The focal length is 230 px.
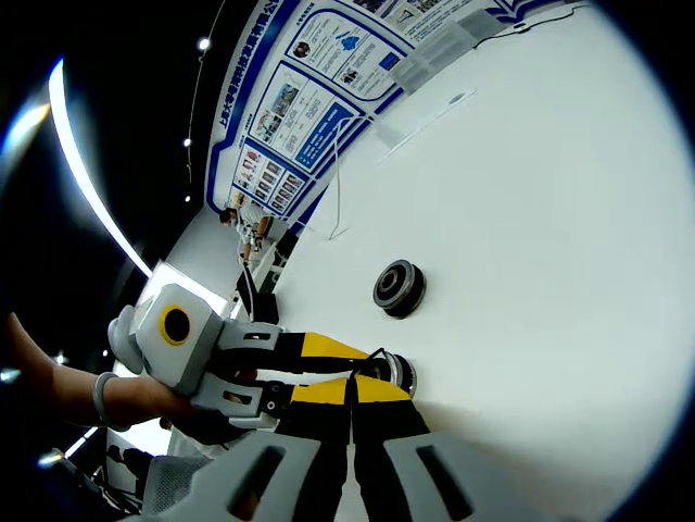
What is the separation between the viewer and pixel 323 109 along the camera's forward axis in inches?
75.49

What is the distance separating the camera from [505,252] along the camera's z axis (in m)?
0.120

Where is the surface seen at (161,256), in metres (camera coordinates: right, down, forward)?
(-3.685, -0.248, 3.317)

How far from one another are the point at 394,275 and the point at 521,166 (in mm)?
141

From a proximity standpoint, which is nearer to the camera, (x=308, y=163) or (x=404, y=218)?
(x=404, y=218)

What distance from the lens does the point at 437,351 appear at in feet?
0.420

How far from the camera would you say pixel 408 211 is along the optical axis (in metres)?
0.256

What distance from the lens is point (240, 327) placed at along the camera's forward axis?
166mm

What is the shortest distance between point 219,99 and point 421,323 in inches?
127.26

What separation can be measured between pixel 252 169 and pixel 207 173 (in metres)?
1.083

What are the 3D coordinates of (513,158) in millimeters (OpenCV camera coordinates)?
(139, -95, 145)

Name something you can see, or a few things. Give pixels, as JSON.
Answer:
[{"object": "thin black rubber ring", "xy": [379, 355]}]

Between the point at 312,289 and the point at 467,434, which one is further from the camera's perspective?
the point at 312,289

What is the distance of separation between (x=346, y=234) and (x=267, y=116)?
8.414ft

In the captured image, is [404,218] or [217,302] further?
[217,302]

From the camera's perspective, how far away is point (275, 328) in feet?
0.536

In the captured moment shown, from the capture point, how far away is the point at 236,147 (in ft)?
8.443

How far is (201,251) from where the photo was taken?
3.821m
